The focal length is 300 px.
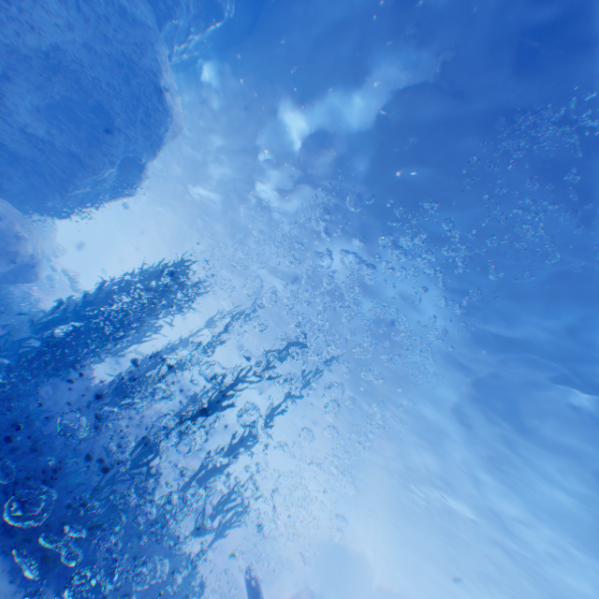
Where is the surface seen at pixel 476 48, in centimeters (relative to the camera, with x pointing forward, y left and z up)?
(689, -408, 578)

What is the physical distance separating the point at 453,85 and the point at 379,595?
3820 centimetres

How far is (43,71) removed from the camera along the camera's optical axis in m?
8.75

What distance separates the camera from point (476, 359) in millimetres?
11602

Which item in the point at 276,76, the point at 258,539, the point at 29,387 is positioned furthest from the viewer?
the point at 258,539

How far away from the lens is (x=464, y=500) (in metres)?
17.7

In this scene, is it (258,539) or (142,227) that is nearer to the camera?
(258,539)

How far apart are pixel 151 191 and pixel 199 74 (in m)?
17.5

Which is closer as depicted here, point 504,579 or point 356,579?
point 504,579

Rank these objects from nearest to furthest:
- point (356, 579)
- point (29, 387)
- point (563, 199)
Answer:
point (563, 199) < point (29, 387) < point (356, 579)

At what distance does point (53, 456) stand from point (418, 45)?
13.8 meters

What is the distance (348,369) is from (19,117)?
60.8 feet

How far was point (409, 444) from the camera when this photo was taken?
18.9 metres

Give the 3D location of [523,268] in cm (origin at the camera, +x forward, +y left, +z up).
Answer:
(865, -647, 91)

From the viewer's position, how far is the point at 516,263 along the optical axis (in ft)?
28.6

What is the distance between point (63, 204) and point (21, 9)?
5622 mm

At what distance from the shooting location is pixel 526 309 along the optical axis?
921 cm

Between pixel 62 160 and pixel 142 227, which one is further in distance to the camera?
pixel 142 227

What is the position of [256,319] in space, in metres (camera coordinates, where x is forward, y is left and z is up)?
(26.83, 3.81, -1.80)

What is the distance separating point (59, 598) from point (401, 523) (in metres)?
29.9

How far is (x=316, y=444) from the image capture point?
1352 inches

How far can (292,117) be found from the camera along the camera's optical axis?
11805 millimetres

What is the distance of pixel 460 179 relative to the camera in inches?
338
